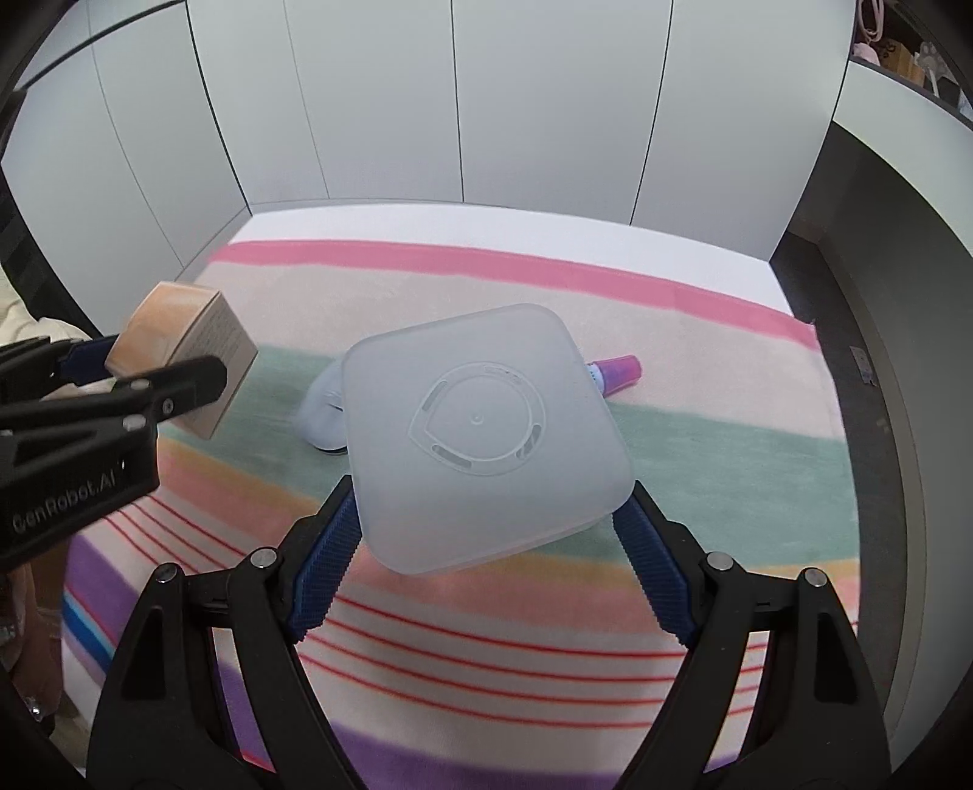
If the goal is to get the box seen at (180, 322) nearer the photo's vertical midline, should I tap its right or left side? Answer: left
What sign is the box seen at (180, 322)'s horizontal offset from centre if rightward counts as positive, positive or negative? Answer: negative
